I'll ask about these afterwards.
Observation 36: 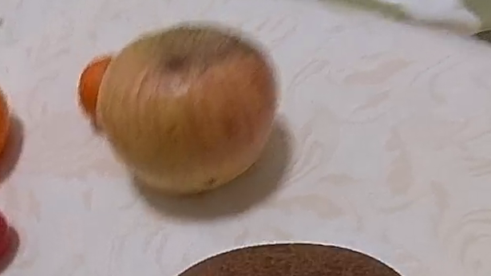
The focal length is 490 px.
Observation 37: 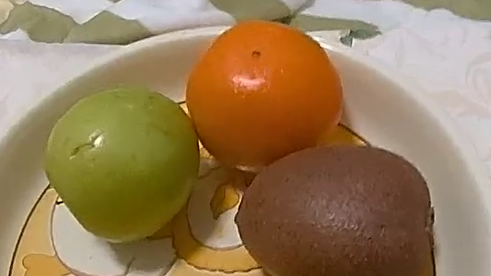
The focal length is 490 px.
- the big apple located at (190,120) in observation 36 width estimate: 68 millimetres
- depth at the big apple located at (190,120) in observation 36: 166 millimetres
